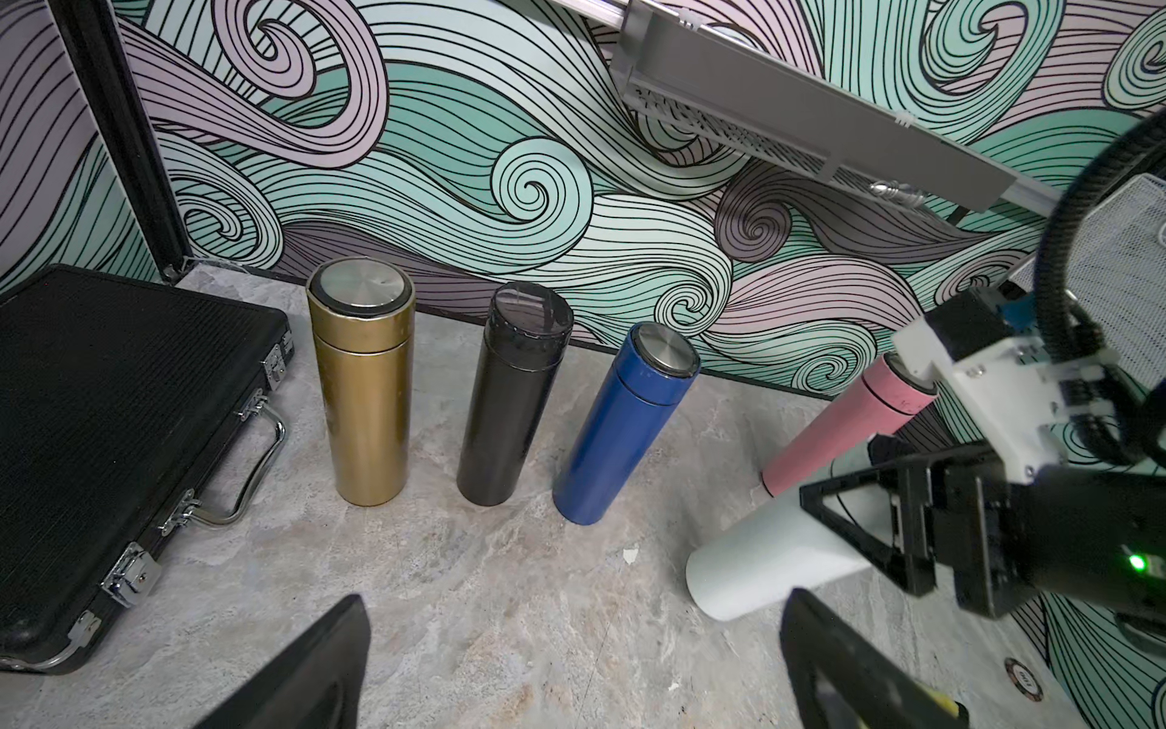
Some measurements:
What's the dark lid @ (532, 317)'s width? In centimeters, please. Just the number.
5.9
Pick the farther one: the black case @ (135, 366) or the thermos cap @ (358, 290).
black case
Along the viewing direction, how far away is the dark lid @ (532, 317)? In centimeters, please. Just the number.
29.4
